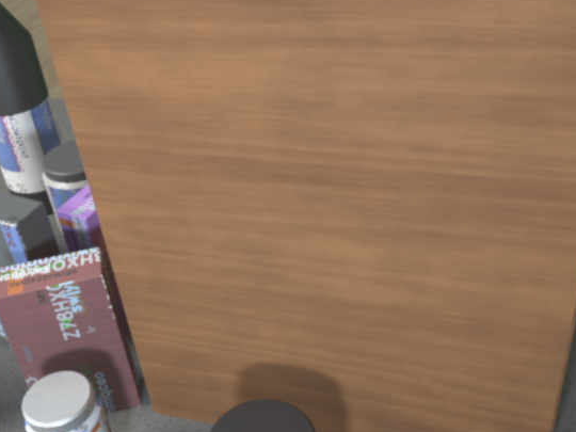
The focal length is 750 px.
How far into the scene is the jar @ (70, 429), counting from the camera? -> approx. 59 centimetres
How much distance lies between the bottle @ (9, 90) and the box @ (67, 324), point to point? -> approx. 38 centimetres
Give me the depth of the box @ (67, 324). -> approx. 65 centimetres
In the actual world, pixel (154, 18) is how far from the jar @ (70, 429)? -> approx. 33 centimetres
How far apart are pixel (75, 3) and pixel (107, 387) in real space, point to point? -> approx. 38 centimetres
